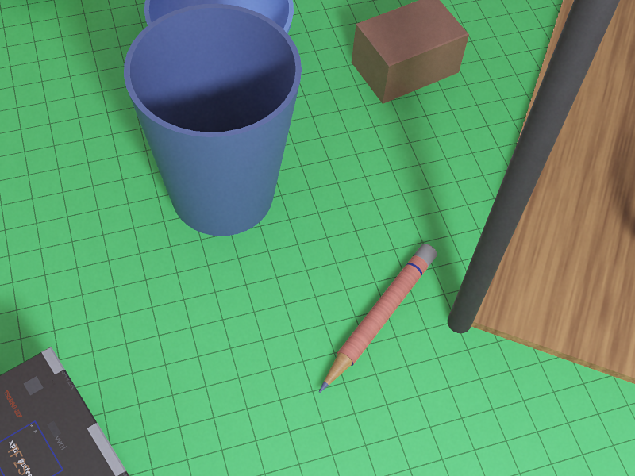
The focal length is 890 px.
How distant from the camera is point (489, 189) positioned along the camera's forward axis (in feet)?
1.824

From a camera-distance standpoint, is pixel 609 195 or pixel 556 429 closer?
pixel 556 429

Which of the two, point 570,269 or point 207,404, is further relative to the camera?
point 570,269

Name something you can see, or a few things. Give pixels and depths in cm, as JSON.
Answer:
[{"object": "box", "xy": [408, 48], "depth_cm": 56.3}, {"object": "cup", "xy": [212, 93], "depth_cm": 51.6}, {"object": "marker", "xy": [380, 312], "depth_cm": 49.4}]

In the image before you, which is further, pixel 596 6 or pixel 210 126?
pixel 210 126

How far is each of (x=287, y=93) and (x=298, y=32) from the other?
0.518 feet

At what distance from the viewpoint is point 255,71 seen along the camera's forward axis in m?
0.497

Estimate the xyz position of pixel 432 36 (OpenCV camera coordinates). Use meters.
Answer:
(0.074, -0.130, 0.570)

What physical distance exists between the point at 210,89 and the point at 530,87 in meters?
0.225

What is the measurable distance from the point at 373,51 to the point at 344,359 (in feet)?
0.675

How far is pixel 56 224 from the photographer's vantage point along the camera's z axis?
0.526 metres

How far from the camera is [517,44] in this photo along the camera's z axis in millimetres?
622

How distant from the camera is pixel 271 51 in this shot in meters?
0.478

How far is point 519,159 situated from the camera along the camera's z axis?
0.366m

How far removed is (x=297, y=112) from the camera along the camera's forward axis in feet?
1.904

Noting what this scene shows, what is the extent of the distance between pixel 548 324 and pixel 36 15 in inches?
15.73

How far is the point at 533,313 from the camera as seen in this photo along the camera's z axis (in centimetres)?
50.4

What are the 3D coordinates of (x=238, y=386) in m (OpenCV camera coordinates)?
(-0.043, 0.081, 0.479)
